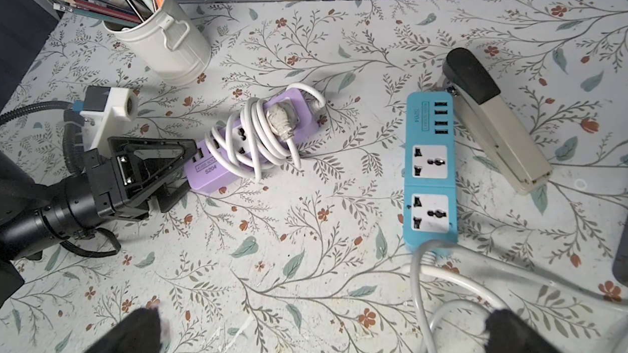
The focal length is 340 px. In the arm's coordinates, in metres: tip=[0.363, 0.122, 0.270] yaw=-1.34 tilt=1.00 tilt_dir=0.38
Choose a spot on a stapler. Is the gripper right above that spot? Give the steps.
Stapler: at (509, 147)
Spot straight below the gripper: (393, 340)
Gap right in the image ≈ 0.126 m
Gap up in the image ≈ 0.148 m
Image right, in the arm's axes = (cos(yaw), sin(yaw)) = (cos(-1.34), sin(-1.34)) = (0.229, -0.973)
Image up, in the arm's axes = (-sin(yaw), cos(yaw)) = (0.973, 0.229)
Move = gap right × image right + gap up × image up = 0.126 × (0.229, -0.973) + 0.148 × (0.973, 0.229) = (0.173, -0.089) m
Target = tip + move = (0.363, 0.122) + (0.173, -0.089) = (0.536, 0.033) m
Distance to move = √(0.173² + (-0.089)²) = 0.195 m
Lined up (within 0.02 m)? 0.195 ≥ 0.02, so no
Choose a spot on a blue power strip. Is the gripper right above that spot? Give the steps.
Blue power strip: at (429, 143)
Spot straight below the gripper: (393, 340)
Gap right in the image ≈ 0.055 m
Gap up in the image ≈ 0.166 m
Image right, in the arm's axes = (cos(yaw), sin(yaw)) = (cos(-1.34), sin(-1.34)) = (0.229, -0.973)
Image up, in the arm's axes = (-sin(yaw), cos(yaw)) = (0.973, 0.229)
Move = gap right × image right + gap up × image up = 0.055 × (0.229, -0.973) + 0.166 × (0.973, 0.229) = (0.174, -0.016) m
Target = tip + move = (0.363, 0.122) + (0.174, -0.016) = (0.537, 0.106) m
Distance to move = √(0.174² + (-0.016)²) = 0.175 m
Lined up (within 0.02 m)? 0.175 ≥ 0.02, so no
